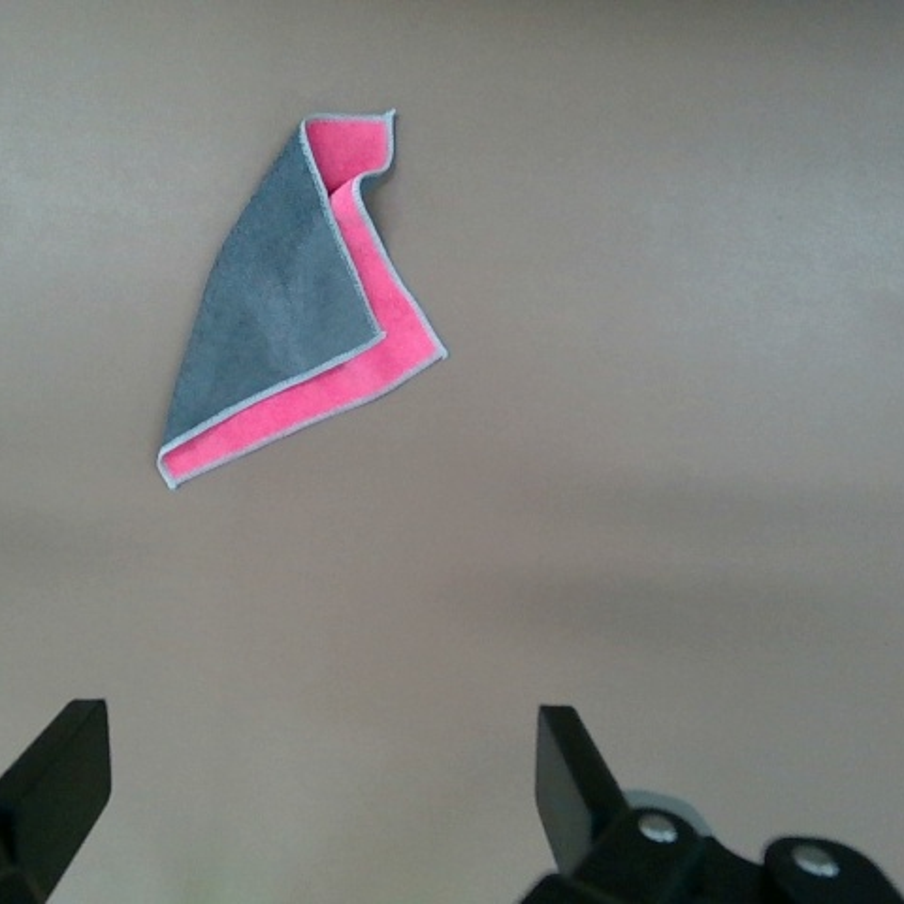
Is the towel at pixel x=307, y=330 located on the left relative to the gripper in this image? Yes.
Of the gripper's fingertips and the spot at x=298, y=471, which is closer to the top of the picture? The spot at x=298, y=471.
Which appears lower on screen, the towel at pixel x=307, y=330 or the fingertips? The fingertips.
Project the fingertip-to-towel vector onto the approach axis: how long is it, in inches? ~15.2 in.
